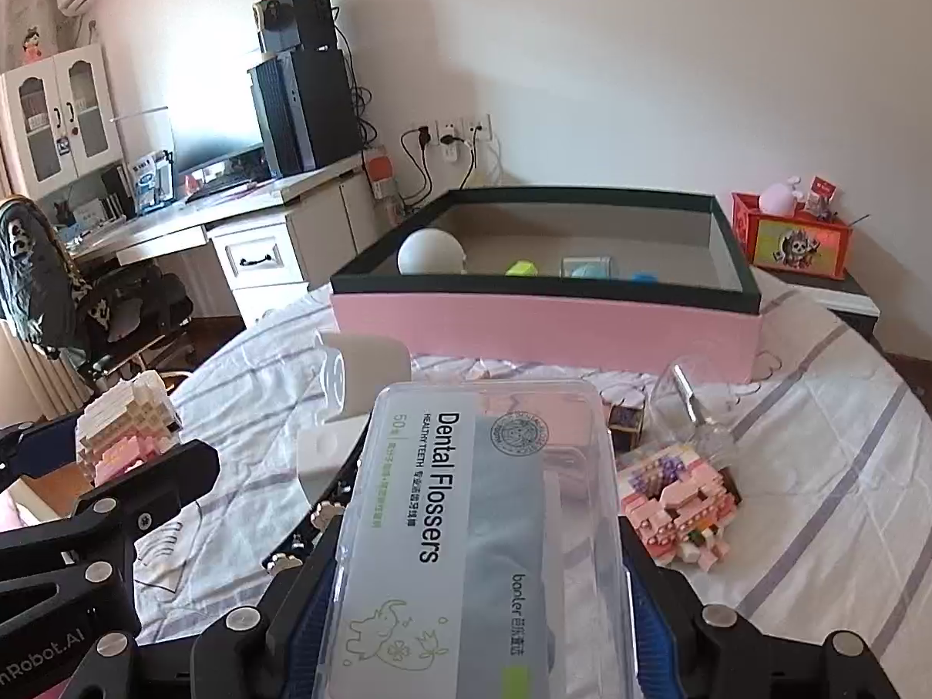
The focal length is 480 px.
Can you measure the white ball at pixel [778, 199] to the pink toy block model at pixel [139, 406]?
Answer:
137.9 centimetres
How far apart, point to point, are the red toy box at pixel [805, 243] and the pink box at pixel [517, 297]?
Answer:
117.5 centimetres
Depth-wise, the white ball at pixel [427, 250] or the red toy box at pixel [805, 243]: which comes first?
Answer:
The white ball
